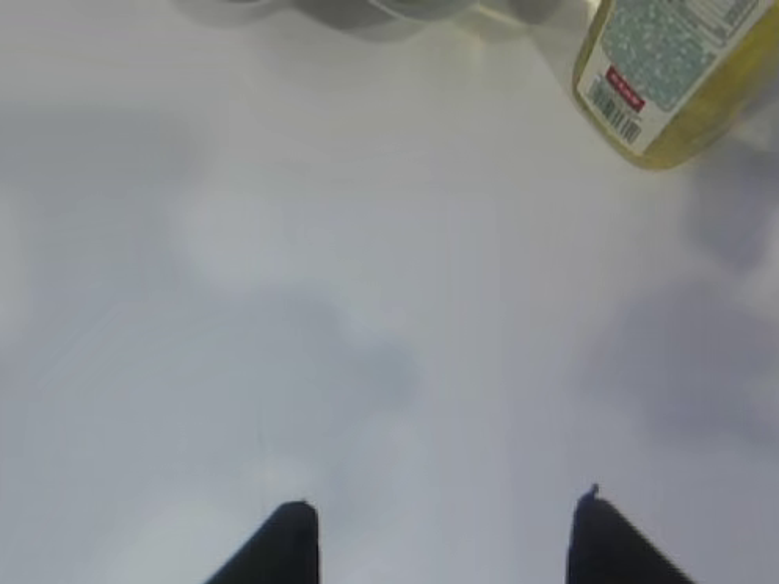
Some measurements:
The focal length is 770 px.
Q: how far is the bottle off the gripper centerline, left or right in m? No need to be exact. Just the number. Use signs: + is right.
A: +0.07
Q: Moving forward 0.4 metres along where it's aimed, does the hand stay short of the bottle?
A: No.
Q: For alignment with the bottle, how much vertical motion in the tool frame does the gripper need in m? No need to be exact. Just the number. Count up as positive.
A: +0.07
